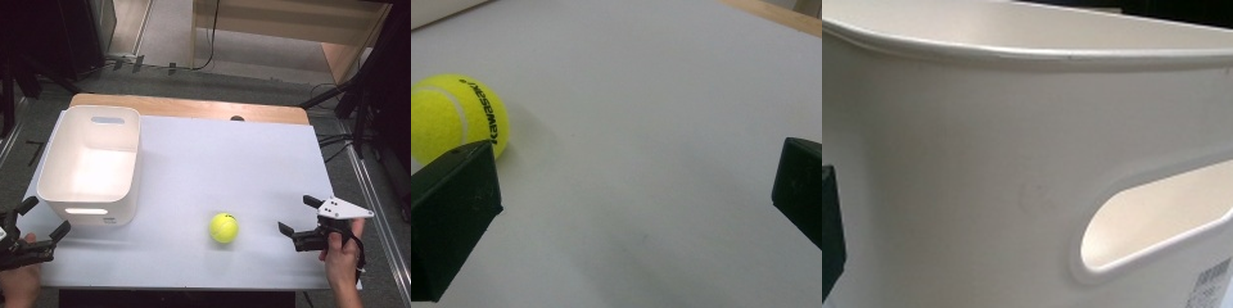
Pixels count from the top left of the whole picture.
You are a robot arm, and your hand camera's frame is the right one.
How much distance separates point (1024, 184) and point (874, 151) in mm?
38

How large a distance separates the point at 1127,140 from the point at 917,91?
0.056m

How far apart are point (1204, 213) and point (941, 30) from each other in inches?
9.16

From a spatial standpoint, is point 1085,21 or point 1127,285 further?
point 1085,21

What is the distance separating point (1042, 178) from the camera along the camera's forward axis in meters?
0.103

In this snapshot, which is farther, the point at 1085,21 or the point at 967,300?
the point at 1085,21

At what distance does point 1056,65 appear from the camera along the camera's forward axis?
0.092 m

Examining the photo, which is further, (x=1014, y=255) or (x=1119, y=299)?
(x=1119, y=299)

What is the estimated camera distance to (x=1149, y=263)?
14.8cm

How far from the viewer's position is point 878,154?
0.336ft

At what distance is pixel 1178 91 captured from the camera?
0.389ft

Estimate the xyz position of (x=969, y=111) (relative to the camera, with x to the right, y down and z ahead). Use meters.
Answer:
(-0.012, -0.009, 0.090)

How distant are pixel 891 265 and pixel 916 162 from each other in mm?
34

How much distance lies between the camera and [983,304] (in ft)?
0.366

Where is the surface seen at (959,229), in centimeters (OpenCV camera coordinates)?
(-1.6, 1.8, 10.1)

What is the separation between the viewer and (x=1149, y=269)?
0.150 metres

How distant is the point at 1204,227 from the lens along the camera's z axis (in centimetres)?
16.4
